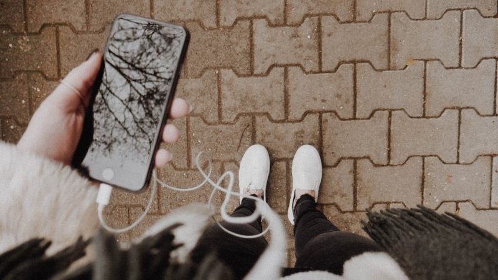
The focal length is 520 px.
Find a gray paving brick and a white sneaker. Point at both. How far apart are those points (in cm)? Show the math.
Gray paving brick: at (427, 34), depth ≈ 151.4 cm
White sneaker: at (305, 174), depth ≈ 148.5 cm
Difference across the image ≈ 54.4 cm
Depth difference = 151.4 − 148.5 = 2.9 cm
Distance = √(difference across the image² + depth difference²) = √(54.4² + 2.9²) = 54.5 cm
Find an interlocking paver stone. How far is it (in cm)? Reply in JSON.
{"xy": [355, 42], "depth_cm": 151.9}
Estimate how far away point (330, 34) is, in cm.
151.9
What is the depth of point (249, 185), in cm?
154.2
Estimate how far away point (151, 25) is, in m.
1.136
